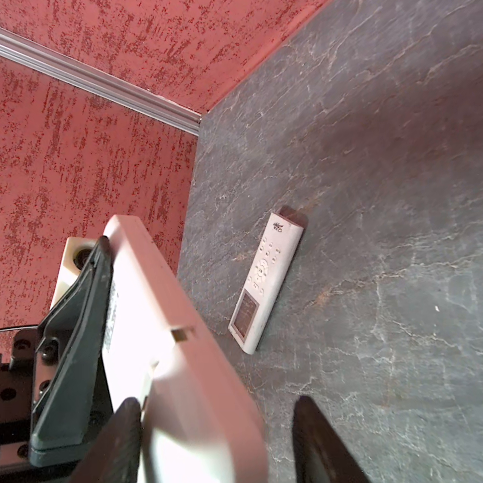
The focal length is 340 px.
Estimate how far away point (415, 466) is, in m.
0.232
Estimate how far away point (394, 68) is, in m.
0.319
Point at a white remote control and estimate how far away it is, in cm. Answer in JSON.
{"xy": [280, 237], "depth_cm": 39.0}
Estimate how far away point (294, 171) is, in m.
0.419
